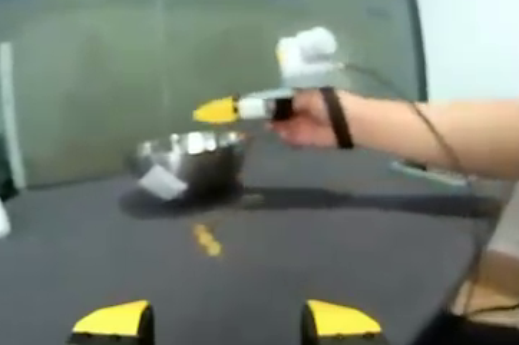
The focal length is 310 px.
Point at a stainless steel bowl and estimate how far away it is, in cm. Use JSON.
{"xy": [188, 166], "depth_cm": 40.4}
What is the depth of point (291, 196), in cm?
45.1
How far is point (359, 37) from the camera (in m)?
1.154
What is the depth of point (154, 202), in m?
0.482
